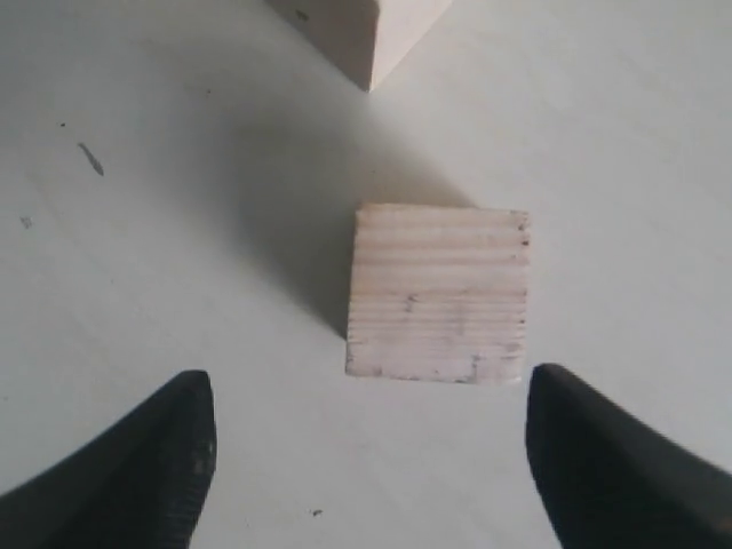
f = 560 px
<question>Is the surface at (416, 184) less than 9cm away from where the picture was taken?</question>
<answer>no</answer>
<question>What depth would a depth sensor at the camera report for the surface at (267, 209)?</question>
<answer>approx. 21.1cm</answer>
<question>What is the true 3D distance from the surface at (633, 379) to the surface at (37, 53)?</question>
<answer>approx. 25.2cm</answer>
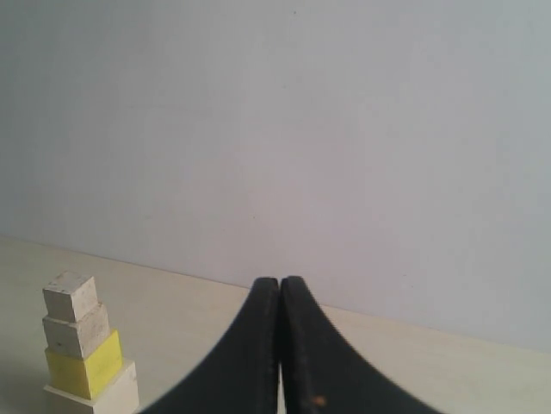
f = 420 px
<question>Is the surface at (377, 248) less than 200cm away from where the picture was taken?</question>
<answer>yes</answer>
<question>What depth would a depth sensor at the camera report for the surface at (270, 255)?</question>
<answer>approx. 84.8cm</answer>
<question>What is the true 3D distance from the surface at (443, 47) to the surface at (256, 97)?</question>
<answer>approx. 30.6cm</answer>
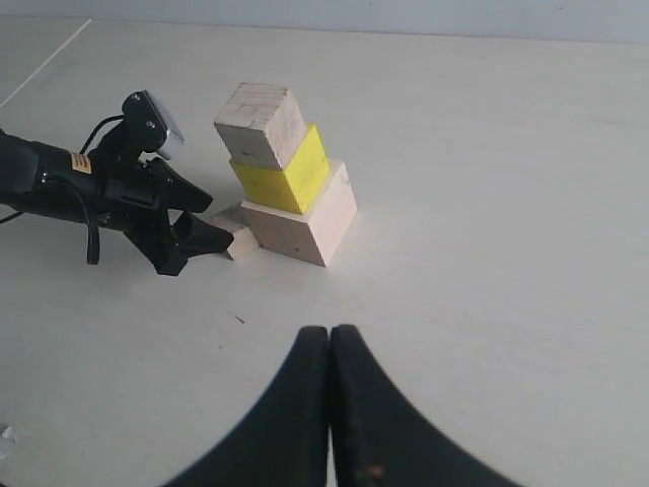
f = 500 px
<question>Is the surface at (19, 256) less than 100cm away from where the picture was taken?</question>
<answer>yes</answer>
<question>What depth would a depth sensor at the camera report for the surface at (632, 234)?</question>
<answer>approx. 46.9cm</answer>
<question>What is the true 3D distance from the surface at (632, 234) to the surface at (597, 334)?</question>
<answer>approx. 11.0cm</answer>
